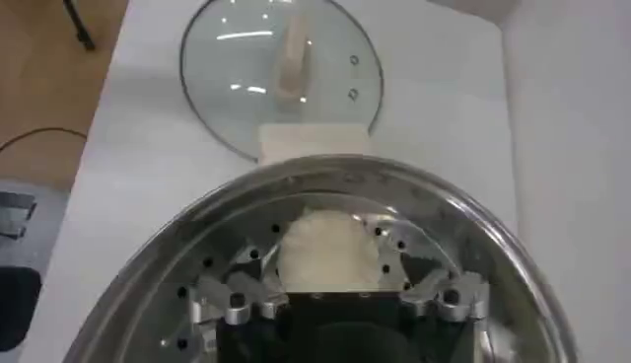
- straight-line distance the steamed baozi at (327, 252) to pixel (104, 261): 28.4 cm
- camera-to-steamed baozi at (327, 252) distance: 21.1 cm
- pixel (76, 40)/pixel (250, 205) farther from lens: Pixel (76, 40)
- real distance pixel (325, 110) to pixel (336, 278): 29.1 cm
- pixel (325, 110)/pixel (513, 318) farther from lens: Pixel (325, 110)
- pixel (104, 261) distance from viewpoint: 35.4 cm
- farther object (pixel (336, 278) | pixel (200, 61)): Pixel (200, 61)
